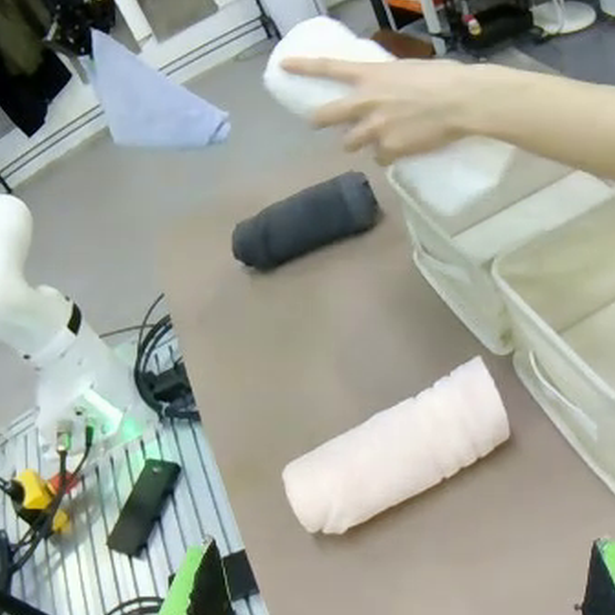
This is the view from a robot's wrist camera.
Of two statements, 'the white roll located at [418, 443] is left of the centre' and 'the white roll located at [418, 443] is right of the centre', which is true, the second or the first?
The second
Turn the image a quarter turn anticlockwise: which of the white roll located at [418, 443] or the dark grey roll located at [332, 211] is then nearer the right-hand edge?
The white roll
To touch the white roll located at [418, 443], would the camera have to travel farther than the dark grey roll located at [332, 211] is from it?
No
